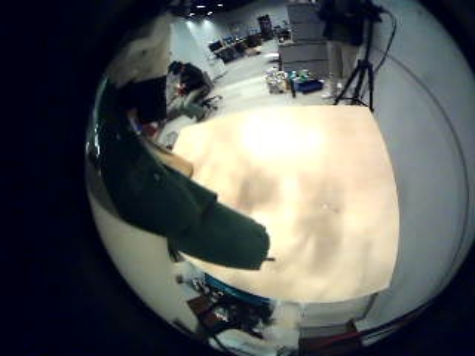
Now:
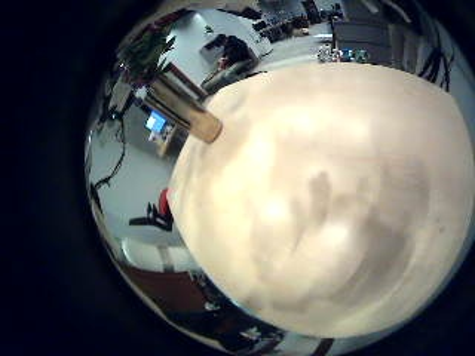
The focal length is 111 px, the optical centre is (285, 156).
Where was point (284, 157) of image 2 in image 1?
[239, 183]
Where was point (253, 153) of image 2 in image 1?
[223, 184]
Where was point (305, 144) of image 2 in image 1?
[248, 175]
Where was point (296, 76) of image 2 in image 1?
[241, 126]
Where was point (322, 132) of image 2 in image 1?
[256, 167]
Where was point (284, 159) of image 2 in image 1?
[240, 184]
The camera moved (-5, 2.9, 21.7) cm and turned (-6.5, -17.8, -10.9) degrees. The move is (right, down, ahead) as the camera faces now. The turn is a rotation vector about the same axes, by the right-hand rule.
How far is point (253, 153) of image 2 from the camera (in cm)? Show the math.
In image 1: (223, 184)
Lens distortion: too large to triangulate
Depth by eye ≈ 23.9 cm
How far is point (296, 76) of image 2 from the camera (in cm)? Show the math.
In image 1: (241, 126)
Lens distortion: too large to triangulate
Depth by eye ≈ 30.8 cm
